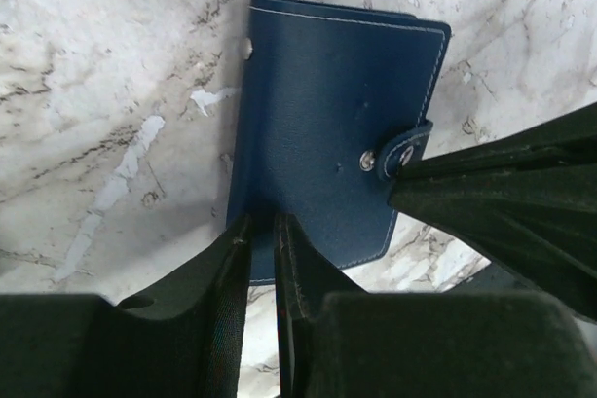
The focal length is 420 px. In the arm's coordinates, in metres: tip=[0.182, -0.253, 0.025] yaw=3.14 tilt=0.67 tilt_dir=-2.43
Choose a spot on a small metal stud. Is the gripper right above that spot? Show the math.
Small metal stud: pixel (366, 159)
Going straight down, the gripper lands at: (241, 201)
Error right in the image ≈ 0.042 m
Error up in the image ≈ 0.016 m
Image right, in the arm's axes = (cos(yaw), sin(yaw)) = (cos(3.14), sin(3.14)) = (-1.000, 0.002)
Image up, in the arm's axes = (-sin(yaw), cos(yaw)) = (-0.002, -1.000)
Move = error right * image right + error up * image up = 0.042 * (-1.000, 0.002) + 0.016 * (-0.002, -1.000) = (-0.042, -0.016) m
Goal = tip + move = (0.182, -0.253) + (-0.042, -0.016) = (0.140, -0.269) m
Distance to move = sqrt((-0.042)^2 + (-0.016)^2) = 0.045 m
Lined up (within 0.02 m)? 0.045 >= 0.02, so no
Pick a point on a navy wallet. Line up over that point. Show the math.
Navy wallet: pixel (341, 69)
Going straight down, the gripper lands at: (241, 201)
Error right in the image ≈ 0.029 m
Error up in the image ≈ 0.051 m
Image right, in the arm's axes = (cos(yaw), sin(yaw)) = (cos(3.14), sin(3.14)) = (-1.000, 0.002)
Image up, in the arm's axes = (-sin(yaw), cos(yaw)) = (-0.002, -1.000)
Move = error right * image right + error up * image up = 0.029 * (-1.000, 0.002) + 0.051 * (-0.002, -1.000) = (-0.029, -0.051) m
Goal = tip + move = (0.182, -0.253) + (-0.029, -0.051) = (0.153, -0.304) m
Distance to move = sqrt((-0.029)^2 + (-0.051)^2) = 0.059 m
Already lined up (within 0.02 m)? 0.059 >= 0.02, so no
